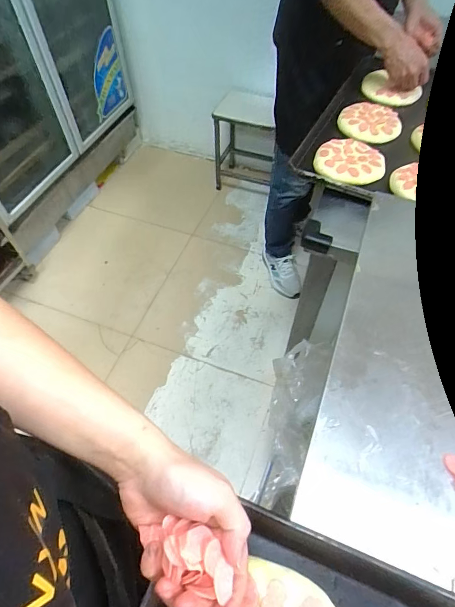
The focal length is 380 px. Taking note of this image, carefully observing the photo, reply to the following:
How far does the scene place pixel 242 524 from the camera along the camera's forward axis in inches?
9.86

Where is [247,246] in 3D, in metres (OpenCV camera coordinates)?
(0.096, -0.273, 1.788)

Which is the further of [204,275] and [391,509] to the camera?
[204,275]

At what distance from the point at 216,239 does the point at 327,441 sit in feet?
4.836

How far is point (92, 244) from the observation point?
1.762 metres

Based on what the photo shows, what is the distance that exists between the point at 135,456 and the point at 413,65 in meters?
1.126

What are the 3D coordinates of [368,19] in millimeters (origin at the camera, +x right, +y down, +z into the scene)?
(348, -700, 924)

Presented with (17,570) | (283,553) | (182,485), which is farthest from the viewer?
(283,553)

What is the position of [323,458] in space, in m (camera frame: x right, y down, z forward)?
(0.100, 0.163, 0.394)

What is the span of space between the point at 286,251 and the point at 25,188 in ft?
3.522

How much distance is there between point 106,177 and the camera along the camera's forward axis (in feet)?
6.483

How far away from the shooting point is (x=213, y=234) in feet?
5.989

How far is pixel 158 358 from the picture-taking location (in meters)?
1.445

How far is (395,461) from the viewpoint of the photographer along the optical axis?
0.395m

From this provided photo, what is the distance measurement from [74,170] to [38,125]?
0.798 ft

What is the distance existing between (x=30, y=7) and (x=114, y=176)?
0.898m

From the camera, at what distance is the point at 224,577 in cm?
25.1

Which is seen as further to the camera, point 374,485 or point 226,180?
point 226,180

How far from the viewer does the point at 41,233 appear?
5.410 ft

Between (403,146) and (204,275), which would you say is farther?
(204,275)

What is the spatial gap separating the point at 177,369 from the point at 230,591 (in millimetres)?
1190

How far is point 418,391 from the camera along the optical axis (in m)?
0.438

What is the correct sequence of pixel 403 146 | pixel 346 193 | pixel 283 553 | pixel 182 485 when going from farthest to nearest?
1. pixel 403 146
2. pixel 346 193
3. pixel 283 553
4. pixel 182 485
